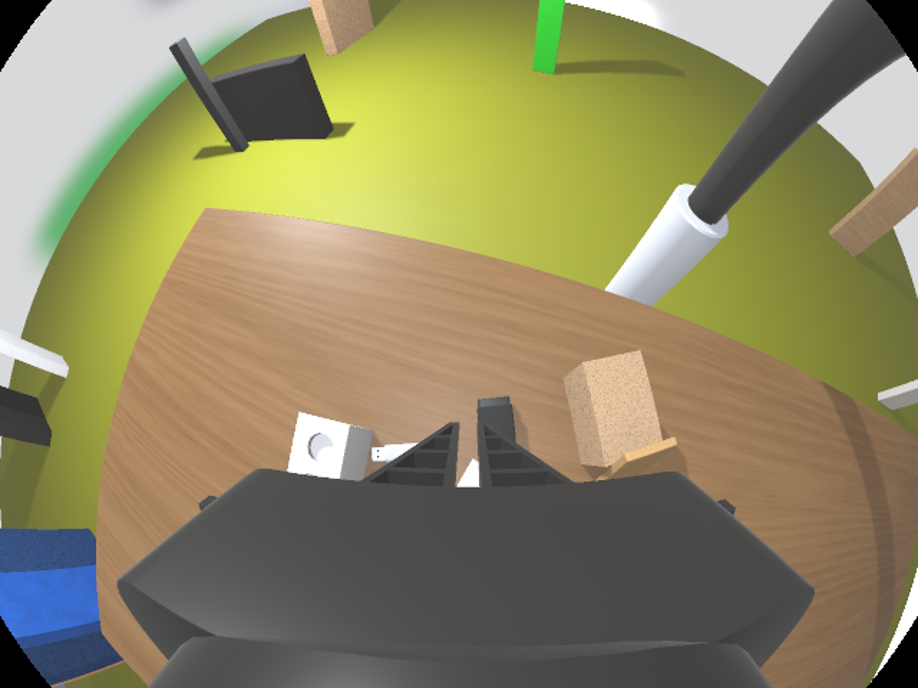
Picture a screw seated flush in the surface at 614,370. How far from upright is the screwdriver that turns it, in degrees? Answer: 0 deg
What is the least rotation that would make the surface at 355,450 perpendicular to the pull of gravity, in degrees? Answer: 90 deg
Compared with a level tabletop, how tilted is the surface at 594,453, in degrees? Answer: 90 deg
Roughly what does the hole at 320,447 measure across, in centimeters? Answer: 2.2 centimeters
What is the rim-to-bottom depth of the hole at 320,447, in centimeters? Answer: 0.6 centimeters
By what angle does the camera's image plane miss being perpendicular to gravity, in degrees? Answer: 18 deg
